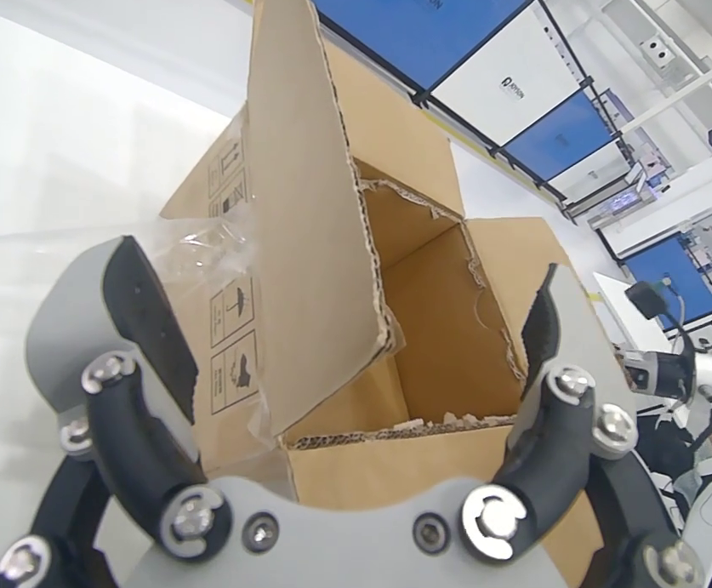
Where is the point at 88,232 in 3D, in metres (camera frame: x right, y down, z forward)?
(-0.223, -0.050, 0.325)

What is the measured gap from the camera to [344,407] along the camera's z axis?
0.441m

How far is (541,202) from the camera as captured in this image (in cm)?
474.9

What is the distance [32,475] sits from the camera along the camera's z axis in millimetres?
244

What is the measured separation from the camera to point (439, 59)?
2881mm

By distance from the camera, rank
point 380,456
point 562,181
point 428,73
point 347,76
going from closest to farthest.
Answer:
point 380,456 < point 347,76 < point 428,73 < point 562,181

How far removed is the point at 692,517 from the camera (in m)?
1.535

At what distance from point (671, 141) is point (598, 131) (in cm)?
290.7

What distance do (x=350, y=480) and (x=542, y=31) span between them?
361.8cm

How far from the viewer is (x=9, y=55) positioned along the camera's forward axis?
0.328 metres

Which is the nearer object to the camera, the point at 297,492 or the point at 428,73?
the point at 297,492

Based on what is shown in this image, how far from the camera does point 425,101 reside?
127.99 inches

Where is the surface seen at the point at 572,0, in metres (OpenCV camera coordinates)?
(3.059, -4.108, 5.184)

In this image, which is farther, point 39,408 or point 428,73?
point 428,73

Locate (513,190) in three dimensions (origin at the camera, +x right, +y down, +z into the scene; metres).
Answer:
(1.632, -1.073, 4.143)

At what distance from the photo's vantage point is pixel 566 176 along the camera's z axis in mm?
5106

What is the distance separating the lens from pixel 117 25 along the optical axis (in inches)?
51.54

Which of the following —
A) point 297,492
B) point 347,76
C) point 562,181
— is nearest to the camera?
point 297,492

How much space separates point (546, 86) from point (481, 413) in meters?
3.892

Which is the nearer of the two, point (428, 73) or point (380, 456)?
point (380, 456)

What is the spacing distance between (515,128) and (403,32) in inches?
72.00

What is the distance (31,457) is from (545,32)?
145.38 inches

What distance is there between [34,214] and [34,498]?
0.663 ft
